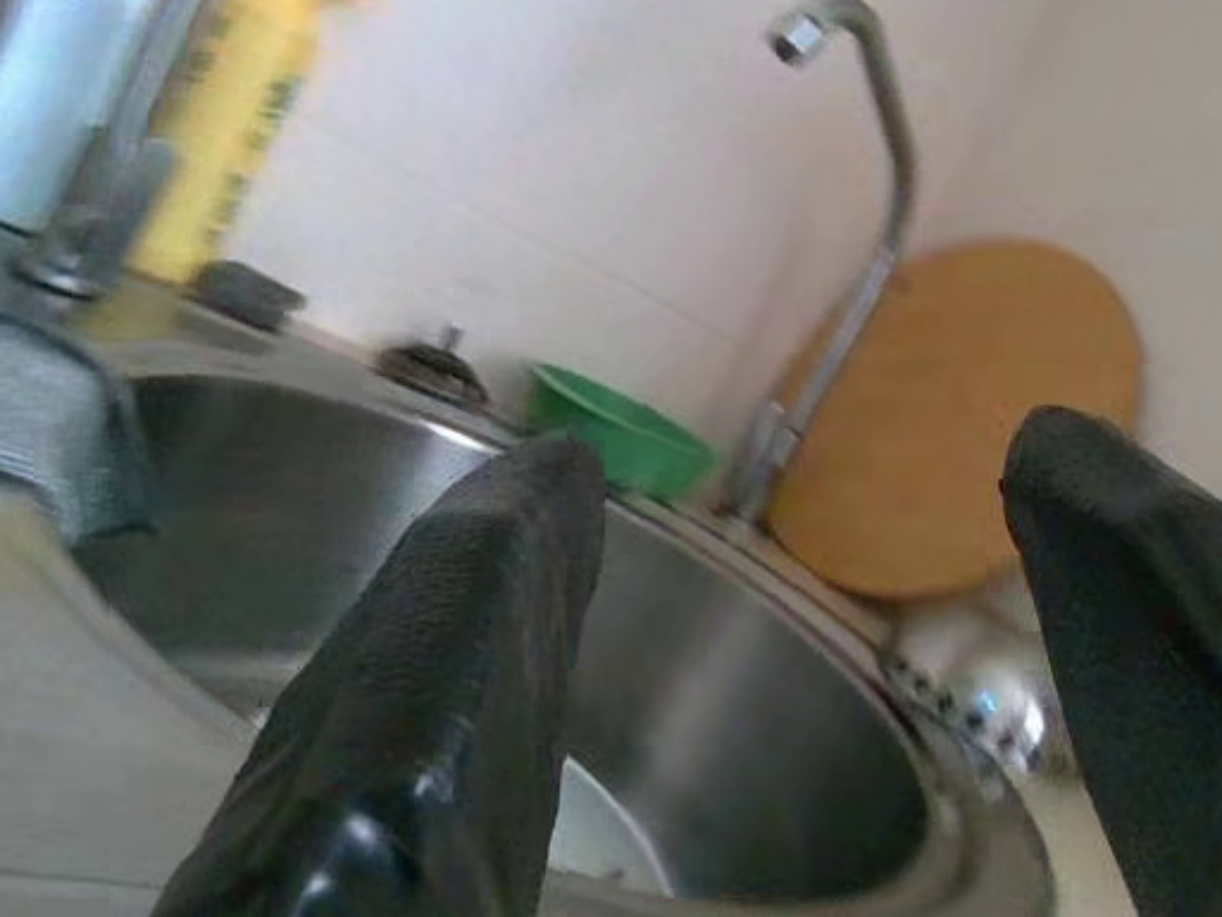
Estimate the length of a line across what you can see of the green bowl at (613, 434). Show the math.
True size: about 12.7 cm
Endpoints: (535, 385), (694, 485)
Apparent size = sqrt((694 - 535)^2 + (485 - 385)^2) = 188 px
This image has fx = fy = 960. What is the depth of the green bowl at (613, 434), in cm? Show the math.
Depth = focal length * true size / apparent size = 960 * 12.7 / 188 = 64.9 cm
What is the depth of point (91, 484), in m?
0.34
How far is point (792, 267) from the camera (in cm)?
77.8
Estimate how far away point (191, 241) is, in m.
0.52
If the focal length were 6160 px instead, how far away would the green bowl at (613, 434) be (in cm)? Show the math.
Depth = focal length * true size / apparent size = 6160 * 12.7 / 188 = 416.1 cm
